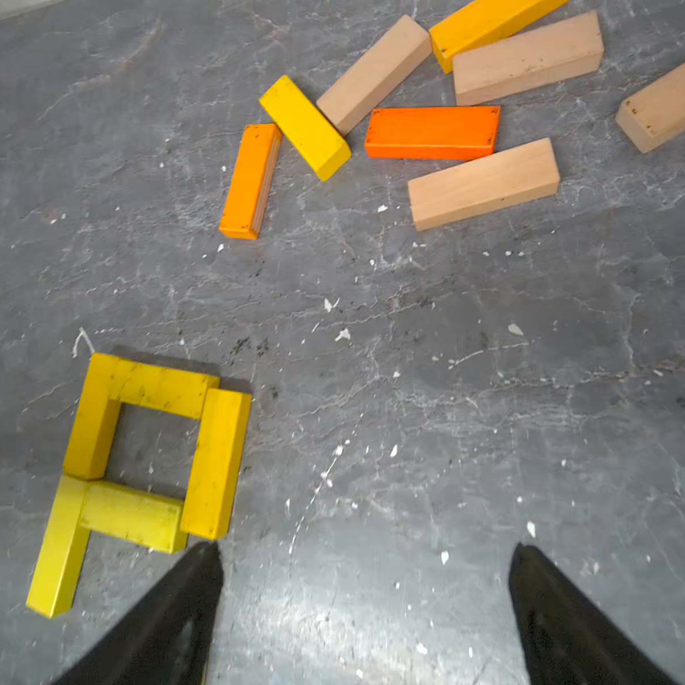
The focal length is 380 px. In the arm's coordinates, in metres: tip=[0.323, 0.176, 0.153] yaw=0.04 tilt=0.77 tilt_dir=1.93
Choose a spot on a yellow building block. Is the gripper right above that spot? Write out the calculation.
Yellow building block: at (217, 460)
Going straight down, the gripper lands at: (443, 498)
Offset right in the picture ≈ -0.148 m
Offset up in the picture ≈ 0.019 m
Picture right, in the arm's axes = (cos(yaw), sin(yaw)) = (cos(0.04), sin(0.04)) = (0.999, 0.040)
Picture up, in the arm's axes = (-sin(yaw), cos(yaw)) = (-0.040, 0.999)
Move = offset right · picture right + offset up · picture up = -0.148 · (0.999, 0.040) + 0.019 · (-0.040, 0.999) = (-0.149, 0.013) m
New position = tip + move = (0.323, 0.176) + (-0.149, 0.013) = (0.174, 0.189) m
Distance to move = √((-0.149)² + 0.013²) = 0.150 m
Lined up (within 0.02 m)? 0.150 ≥ 0.02, so no
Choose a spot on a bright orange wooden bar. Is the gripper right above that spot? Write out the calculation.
Bright orange wooden bar: at (411, 132)
Going straight down, the gripper lands at: (443, 498)
Offset right in the picture ≈ -0.010 m
Offset up in the picture ≈ 0.225 m
Picture right, in the arm's axes = (cos(yaw), sin(yaw)) = (cos(0.04), sin(0.04)) = (0.999, 0.040)
Picture up, in the arm's axes = (-sin(yaw), cos(yaw)) = (-0.040, 0.999)
Move = offset right · picture right + offset up · picture up = -0.010 · (0.999, 0.040) + 0.225 · (-0.040, 0.999) = (-0.019, 0.224) m
New position = tip + move = (0.323, 0.176) + (-0.019, 0.224) = (0.304, 0.400) m
Distance to move = √((-0.019)² + 0.224²) = 0.225 m
Lined up (within 0.02 m)? 0.225 ≥ 0.02, so no
